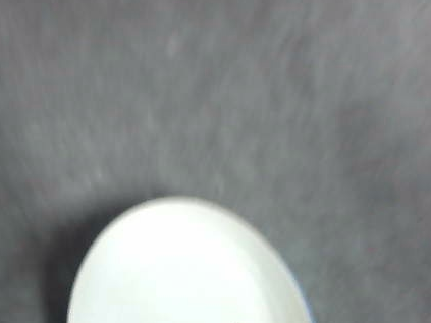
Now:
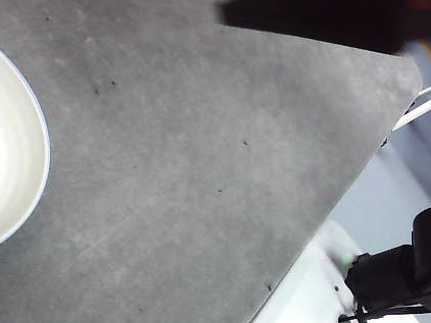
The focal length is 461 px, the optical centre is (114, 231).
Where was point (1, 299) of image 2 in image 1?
out of view
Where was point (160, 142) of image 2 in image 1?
out of view
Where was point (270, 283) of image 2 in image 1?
out of view
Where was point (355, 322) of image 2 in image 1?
out of view
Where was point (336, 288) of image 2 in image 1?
out of view
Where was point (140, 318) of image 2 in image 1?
out of view
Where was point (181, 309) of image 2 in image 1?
out of view
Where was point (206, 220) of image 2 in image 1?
out of view
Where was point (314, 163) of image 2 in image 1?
out of view
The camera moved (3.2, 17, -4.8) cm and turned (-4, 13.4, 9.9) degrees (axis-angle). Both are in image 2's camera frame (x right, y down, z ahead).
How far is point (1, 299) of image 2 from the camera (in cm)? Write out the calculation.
Match in image 1: out of view, so can't triangulate
Depth ≈ 32.2 cm
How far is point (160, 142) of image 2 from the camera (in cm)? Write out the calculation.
Match in image 1: out of view, so can't triangulate
Depth ≈ 44.2 cm
